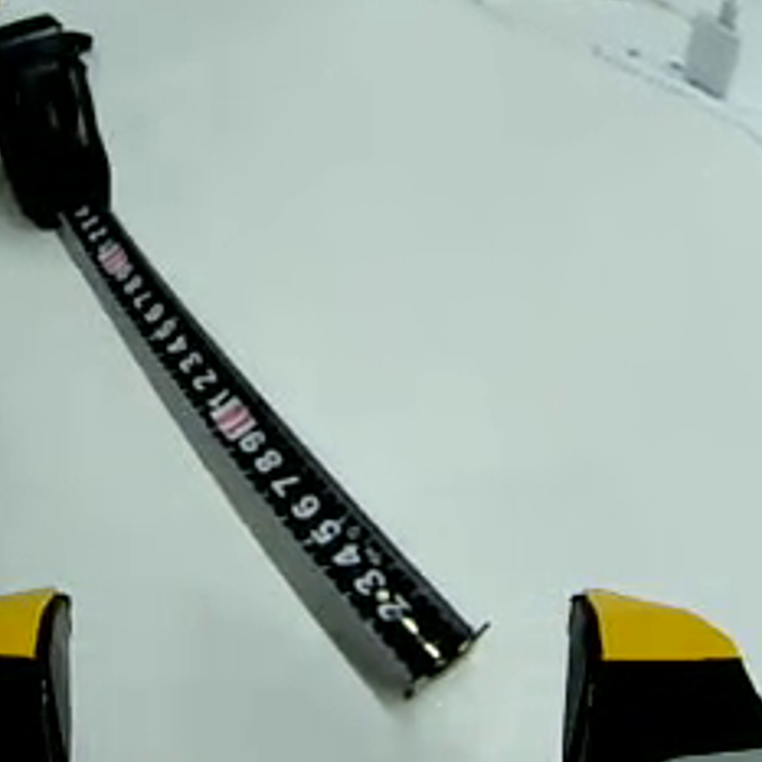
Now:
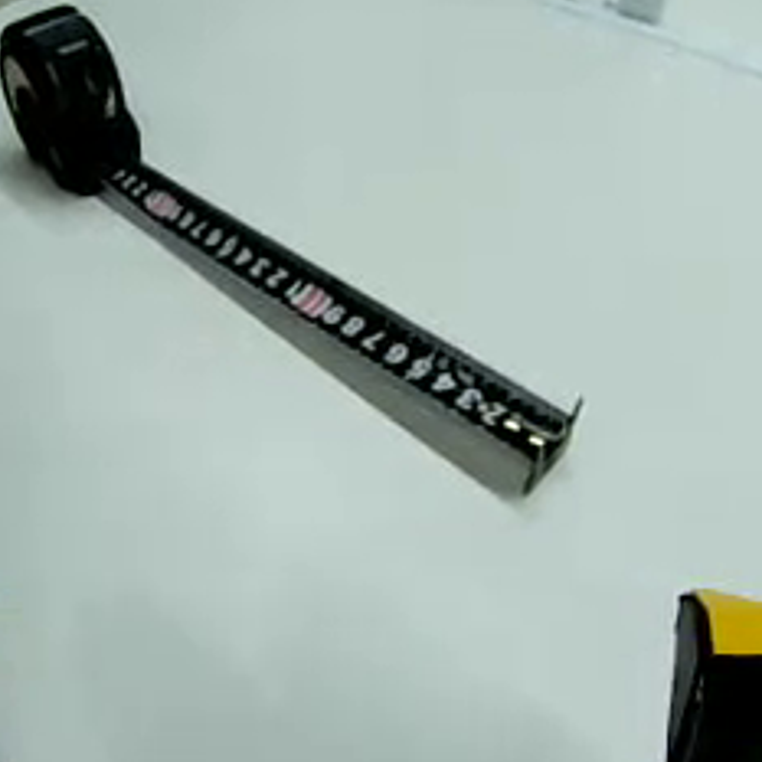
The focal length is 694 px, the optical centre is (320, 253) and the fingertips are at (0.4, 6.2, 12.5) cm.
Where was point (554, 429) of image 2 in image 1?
[455, 640]
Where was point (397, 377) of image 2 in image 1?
[297, 538]
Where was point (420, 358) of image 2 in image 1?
[329, 519]
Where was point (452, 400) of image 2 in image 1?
[351, 580]
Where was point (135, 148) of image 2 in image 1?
[104, 184]
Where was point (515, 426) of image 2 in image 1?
[412, 627]
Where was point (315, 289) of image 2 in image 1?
[240, 405]
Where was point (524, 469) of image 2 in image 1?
[409, 678]
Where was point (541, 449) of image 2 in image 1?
[435, 659]
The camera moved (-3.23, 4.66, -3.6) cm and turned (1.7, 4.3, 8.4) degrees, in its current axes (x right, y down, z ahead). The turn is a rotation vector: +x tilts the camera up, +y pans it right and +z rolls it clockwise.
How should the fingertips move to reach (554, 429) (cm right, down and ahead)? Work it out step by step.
In image 1: (455, 640)
Lens distortion: too large to triangulate
Depth: about 19.1 cm
Right of the camera: about 6.9 cm
Down from the camera: about 5.2 cm
From the fingertips = (right, down, depth) - fingertips = (6.9, 5.2, 19.1) - (0.4, 6.2, 12.5) = (6.5, -1.0, 6.6) cm
Is that point where the fingertips would close? no
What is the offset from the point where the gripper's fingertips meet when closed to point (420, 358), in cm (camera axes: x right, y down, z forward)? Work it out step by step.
In image 1: (329, 519)
Lens distortion: small
With the camera's turn undone = (329, 519) rotated by (-1.7, -4.3, -8.4) degrees = (318, 542)
Parallax in y = 542 - 358 = 184 px
Pixels from centre = 542 - 253 = 289 px
Depth = (focal length * move down - pixels from centre * move ahead) / parallax = (694 * 4.66 - 289 * (-3.6)) / 184 = (3234.04 - (-1040.4)) / 184 = 4274.44 / 184 = 23.2 cm
Right of the camera = (x - centre x) * depth / focal length = (420 - 320) * 23.2 / 694 = 3.3 cm
Down from the camera = (y - centre y) * depth / focal length = (358 - 253) * 23.2 / 694 = 3.5 cm
From the fingertips = (right, down, depth) - fingertips = (3.3, 3.5, 23.2) - (0.4, 6.2, 12.5) = (2.9, -2.7, 10.7) cm
Is that point where the fingertips would close? no
